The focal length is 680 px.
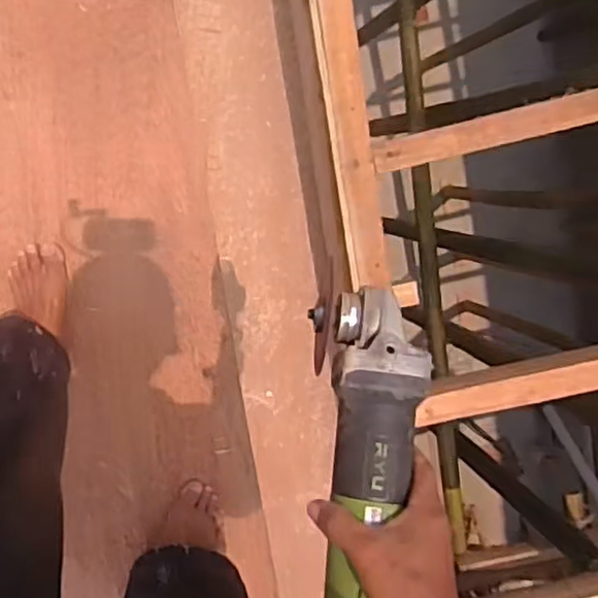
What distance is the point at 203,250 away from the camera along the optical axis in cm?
103.2

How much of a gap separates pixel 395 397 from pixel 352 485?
0.075 metres

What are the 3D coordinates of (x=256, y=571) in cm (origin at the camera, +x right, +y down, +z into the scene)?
(-8.0, 44.7, 113.9)

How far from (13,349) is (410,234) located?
2.067 metres

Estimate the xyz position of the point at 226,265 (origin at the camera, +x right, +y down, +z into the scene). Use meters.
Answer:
(-0.141, -0.063, 1.236)

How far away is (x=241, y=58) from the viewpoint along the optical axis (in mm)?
1185

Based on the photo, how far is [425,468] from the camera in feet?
1.823

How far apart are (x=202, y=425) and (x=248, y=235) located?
14.15 inches

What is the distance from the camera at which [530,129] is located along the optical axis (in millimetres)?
1106

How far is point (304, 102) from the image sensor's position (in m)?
1.224

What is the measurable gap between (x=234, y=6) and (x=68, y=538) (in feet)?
3.087

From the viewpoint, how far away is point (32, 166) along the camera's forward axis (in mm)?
980

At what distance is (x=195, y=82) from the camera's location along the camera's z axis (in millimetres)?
1178

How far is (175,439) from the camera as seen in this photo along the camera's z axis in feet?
3.549

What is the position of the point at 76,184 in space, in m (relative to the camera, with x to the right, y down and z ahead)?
(-0.342, -0.175, 0.996)

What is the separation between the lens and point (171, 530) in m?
1.092
